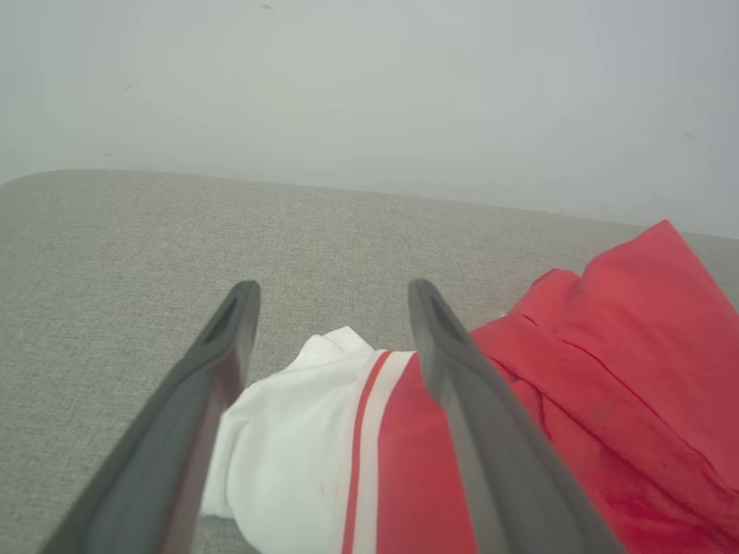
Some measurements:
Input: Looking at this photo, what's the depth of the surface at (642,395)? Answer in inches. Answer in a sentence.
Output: The z-distance from the camera to the surface at (642,395) is 7.2 in.
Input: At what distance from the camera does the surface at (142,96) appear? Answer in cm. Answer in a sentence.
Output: In this image, the depth of the surface at (142,96) is roughly 52.8 cm.
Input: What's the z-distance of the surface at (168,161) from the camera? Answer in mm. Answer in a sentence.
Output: The z-distance from the camera to the surface at (168,161) is 593 mm.
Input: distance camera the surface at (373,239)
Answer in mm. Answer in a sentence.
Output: Seen from the camera, the surface at (373,239) lies at a depth of 344 mm.
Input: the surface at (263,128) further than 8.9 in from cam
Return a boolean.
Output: True
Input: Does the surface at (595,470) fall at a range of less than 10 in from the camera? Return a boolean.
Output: True
